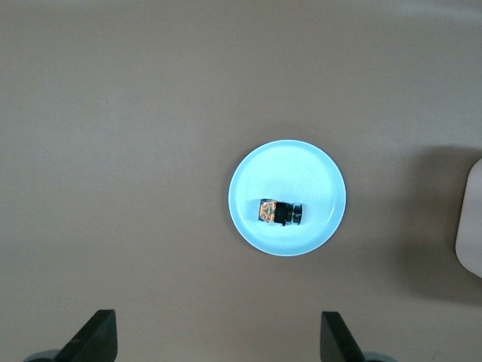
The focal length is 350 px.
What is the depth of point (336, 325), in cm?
13.5
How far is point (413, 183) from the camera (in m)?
0.564
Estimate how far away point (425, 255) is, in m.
0.574
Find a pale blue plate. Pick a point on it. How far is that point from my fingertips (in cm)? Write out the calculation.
Where the fingertips would meet: pixel (218, 330), depth ≈ 16.4 cm
Pale blue plate: pixel (284, 170), depth ≈ 56.3 cm
Ahead = object depth − fingertip depth = 56.3 − 16.4 = 39.9 cm
Right of the fingertips ≈ 8.2 cm
Down from the fingertips ≈ -10.8 cm
Straight-line distance = √(ahead² + right² + down²) = √(39.9² + 8.2² + (-10.8)²) = 42.1 cm
